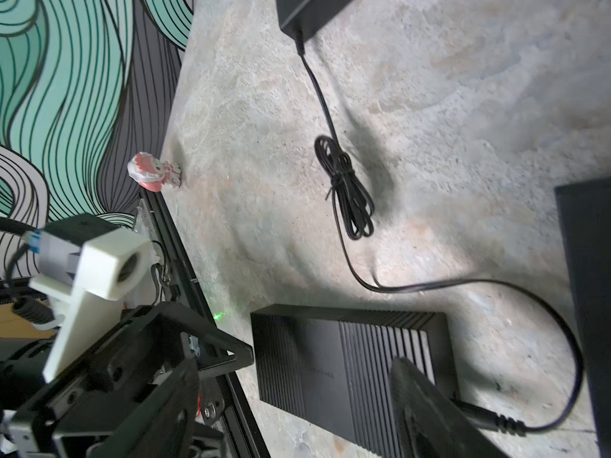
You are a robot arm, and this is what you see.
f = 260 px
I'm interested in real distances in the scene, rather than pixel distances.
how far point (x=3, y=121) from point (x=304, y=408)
~50.0 centimeters
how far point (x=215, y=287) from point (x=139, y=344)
~12.7 centimeters
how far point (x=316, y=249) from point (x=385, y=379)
~9.0 centimeters
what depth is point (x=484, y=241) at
Close to 12.7 centimeters.
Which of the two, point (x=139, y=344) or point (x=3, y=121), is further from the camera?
It's point (x=3, y=121).
